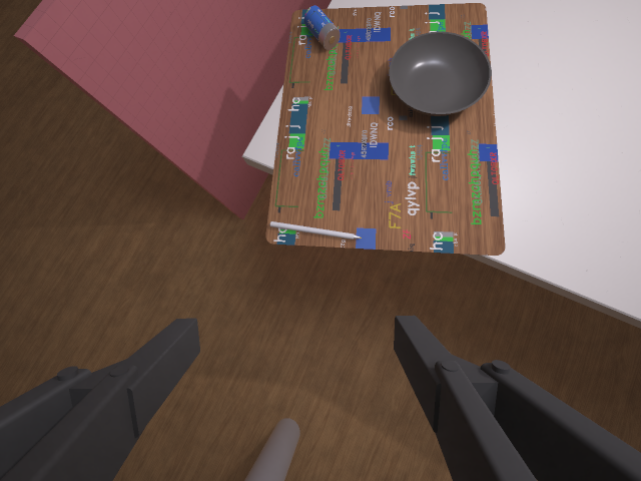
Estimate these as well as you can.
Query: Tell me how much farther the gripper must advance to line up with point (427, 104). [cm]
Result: Point (427, 104) is 33.5 centimetres ahead.
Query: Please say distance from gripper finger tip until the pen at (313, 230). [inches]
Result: Something like 10.6 inches.
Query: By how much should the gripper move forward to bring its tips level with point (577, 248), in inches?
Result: Approximately 9.2 inches.
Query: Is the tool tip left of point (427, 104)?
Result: Yes.
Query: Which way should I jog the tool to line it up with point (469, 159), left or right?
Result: Right, no doubt.
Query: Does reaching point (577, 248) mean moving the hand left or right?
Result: For point (577, 248), it's right.
